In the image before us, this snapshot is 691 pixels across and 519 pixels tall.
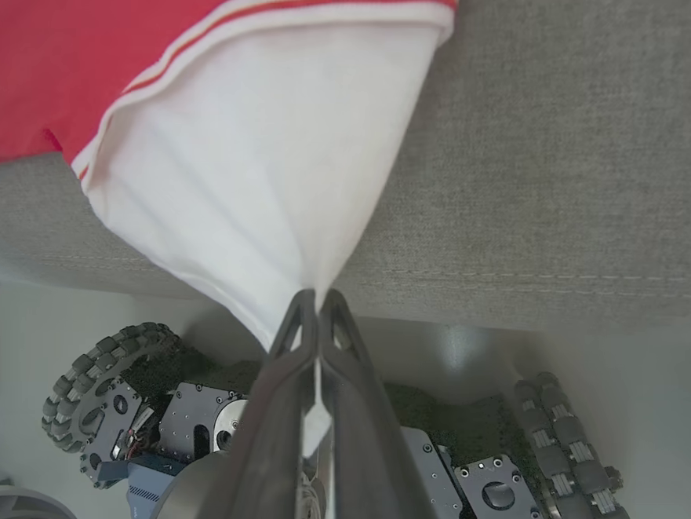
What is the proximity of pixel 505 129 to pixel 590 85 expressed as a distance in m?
0.024

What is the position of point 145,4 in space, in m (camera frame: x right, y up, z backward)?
(-0.071, 0.090, -0.131)

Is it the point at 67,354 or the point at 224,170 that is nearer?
the point at 224,170

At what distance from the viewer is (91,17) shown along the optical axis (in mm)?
139

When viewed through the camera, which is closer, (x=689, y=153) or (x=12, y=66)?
(x=689, y=153)

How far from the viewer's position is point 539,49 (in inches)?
4.20

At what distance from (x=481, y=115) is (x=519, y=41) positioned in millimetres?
22

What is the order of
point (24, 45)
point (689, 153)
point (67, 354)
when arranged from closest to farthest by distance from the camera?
1. point (689, 153)
2. point (24, 45)
3. point (67, 354)

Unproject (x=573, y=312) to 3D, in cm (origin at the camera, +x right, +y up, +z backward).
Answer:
(8.3, -1.9, -14.3)

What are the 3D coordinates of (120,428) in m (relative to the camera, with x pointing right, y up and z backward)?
(-0.279, -0.209, -0.462)

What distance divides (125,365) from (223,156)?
467 mm

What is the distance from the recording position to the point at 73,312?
0.727 metres

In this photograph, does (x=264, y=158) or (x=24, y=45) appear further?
(x=24, y=45)

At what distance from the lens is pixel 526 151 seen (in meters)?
0.121

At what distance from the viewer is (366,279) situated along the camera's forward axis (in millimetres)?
163

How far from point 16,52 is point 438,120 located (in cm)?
18.3

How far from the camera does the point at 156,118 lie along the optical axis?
134 millimetres

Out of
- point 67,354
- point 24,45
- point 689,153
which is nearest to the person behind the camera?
point 689,153

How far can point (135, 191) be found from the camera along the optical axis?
5.83 inches

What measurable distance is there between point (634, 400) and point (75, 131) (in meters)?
0.539

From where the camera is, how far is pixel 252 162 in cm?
12.7

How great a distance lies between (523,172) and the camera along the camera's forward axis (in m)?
0.124

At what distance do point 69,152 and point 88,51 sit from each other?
0.137 feet
